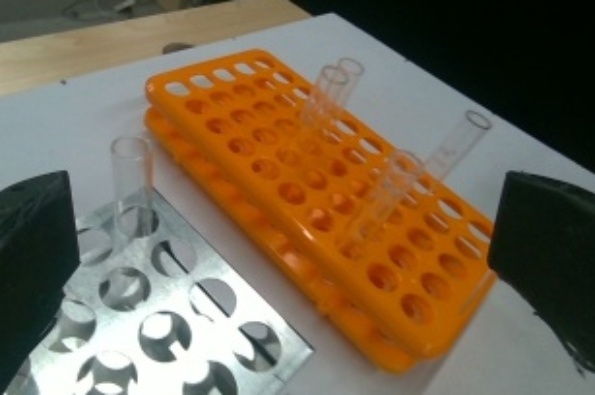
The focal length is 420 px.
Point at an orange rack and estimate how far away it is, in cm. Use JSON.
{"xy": [400, 295], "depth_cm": 21.5}
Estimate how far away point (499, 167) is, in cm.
41.1
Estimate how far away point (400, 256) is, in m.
0.242
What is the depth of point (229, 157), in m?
0.256
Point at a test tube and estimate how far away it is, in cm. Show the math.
Pixel: (473, 124)
Endpoints: (428, 174), (482, 116)
Apparent size = √((482 - 428)² + (174 - 116)²) = 79 px
Real size ≈ 4.5 cm
Depth = focal length × real size / apparent size = 420 × 4.5 / 79 = 23.9 cm
